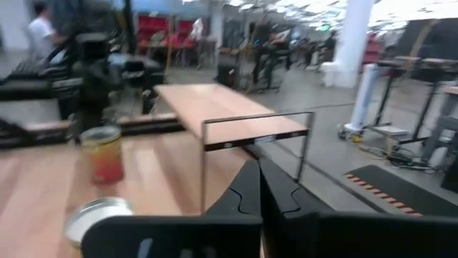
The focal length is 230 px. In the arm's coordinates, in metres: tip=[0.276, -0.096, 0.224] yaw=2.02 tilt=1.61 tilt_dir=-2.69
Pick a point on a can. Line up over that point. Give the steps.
Can: pixel (101, 139)
Spot straight below the gripper: below the image
Offset right in the image ≈ -0.251 m
Offset up in the image ≈ 0.306 m
Image right, in the arm's axes = (cos(yaw), sin(yaw)) = (cos(2.02), sin(2.02)) = (-0.434, 0.901)
Image up, in the arm's axes = (-sin(yaw), cos(yaw)) = (-0.901, -0.434)
Move = offset right × image right + offset up × image up = -0.251 × (-0.434, 0.901) + 0.306 × (-0.901, -0.434) = (-0.167, -0.359) m
Goal = tip + move = (0.276, -0.096) + (-0.167, -0.359) = (0.109, -0.455) m
Length of the move = √((-0.167)² + (-0.359)²) = 0.396 m
Lined up before moving (within 0.02 m)? 0.396 ≥ 0.02, so no
